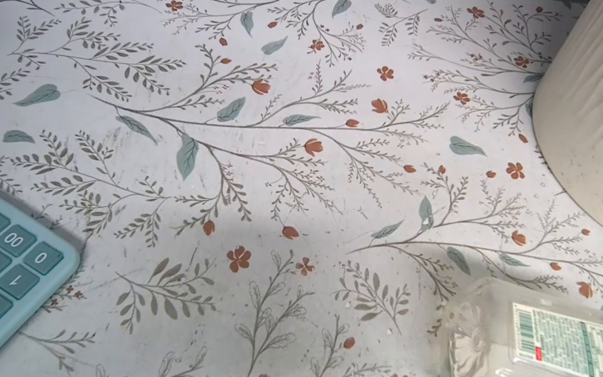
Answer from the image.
Point (38, 225) sits 0.26m from the camera.
A string stretched from point (73, 149) to point (391, 184) would measure 0.24m.
The distance from the camera to point (391, 184) is 0.30m.
In this image, the depth of point (297, 187) is roughly 0.29m.
The distance between the lens and point (547, 49) is 0.39m.
The camera sees point (73, 149) at a depth of 0.30m.
